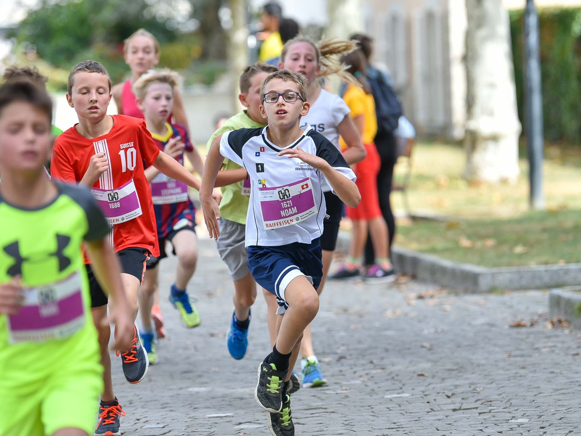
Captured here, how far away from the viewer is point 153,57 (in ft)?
55.6

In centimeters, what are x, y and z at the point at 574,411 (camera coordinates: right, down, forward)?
(139, 94, 1183)

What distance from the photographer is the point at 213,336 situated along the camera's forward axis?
17579 millimetres

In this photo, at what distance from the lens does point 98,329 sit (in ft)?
37.4

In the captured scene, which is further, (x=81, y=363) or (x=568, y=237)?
(x=568, y=237)

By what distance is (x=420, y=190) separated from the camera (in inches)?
1398

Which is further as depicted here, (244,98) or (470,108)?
(470,108)

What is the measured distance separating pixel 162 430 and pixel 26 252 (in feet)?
14.7

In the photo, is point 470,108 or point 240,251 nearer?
point 240,251

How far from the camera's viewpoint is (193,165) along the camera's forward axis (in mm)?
16355

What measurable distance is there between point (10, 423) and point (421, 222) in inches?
833

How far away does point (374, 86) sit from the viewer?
72.7 feet

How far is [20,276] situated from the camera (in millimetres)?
7535

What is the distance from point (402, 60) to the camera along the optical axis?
256ft

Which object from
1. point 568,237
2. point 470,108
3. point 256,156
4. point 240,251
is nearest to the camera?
point 256,156

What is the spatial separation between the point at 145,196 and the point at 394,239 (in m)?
13.1

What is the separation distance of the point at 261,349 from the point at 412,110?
58.1 metres

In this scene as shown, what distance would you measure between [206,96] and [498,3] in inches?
1304

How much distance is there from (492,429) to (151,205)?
2.22 meters

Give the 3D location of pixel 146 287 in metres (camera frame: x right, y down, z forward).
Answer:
(-0.92, 0.44, 15.43)

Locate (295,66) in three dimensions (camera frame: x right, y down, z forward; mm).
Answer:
(27, -868, 13848)

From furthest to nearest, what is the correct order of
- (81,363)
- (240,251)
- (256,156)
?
(240,251), (256,156), (81,363)

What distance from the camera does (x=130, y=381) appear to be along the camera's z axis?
12.6 meters
